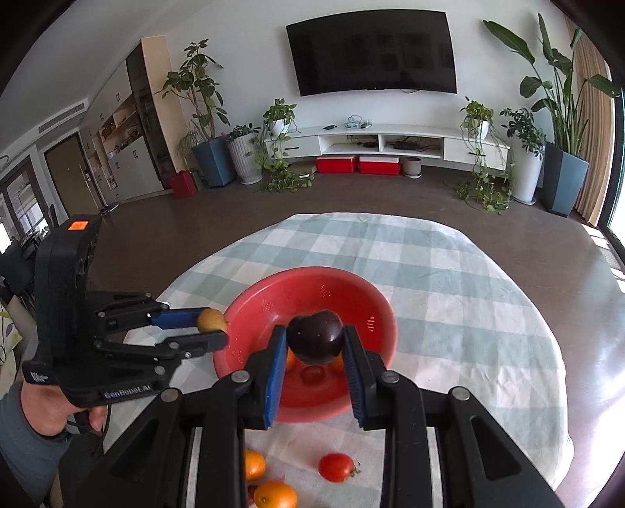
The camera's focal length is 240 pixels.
**Taking depth into account, what's the distance between the spot at pixel (444, 405) and the tomato @ (336, 467)? In centimeters, please. Leave out the unit.**
15.6

**What depth would a depth sensor at the camera report for the spot at pixel (450, 375)? In centimeters, please. Leave out the unit.**
22.1

**which is deeper the tomato @ (336, 467) or the dark purple plum @ (316, 336)**
tomato

**How far back from the lens is the spot at pixel (119, 181)? In centimeters, please. Leave out the unit.**
306.9

**Give me the depth of the spot at pixel (202, 105). In centimeters, please. Leave out the unit.**
194.4

**does the spot at pixel (132, 219) sit further than 180 cm away from the lens**
Yes

**Work out how far the spot at pixel (494, 281) is from the camera's viewpoint. In centimeters, please. Leave out the unit.**
30.3

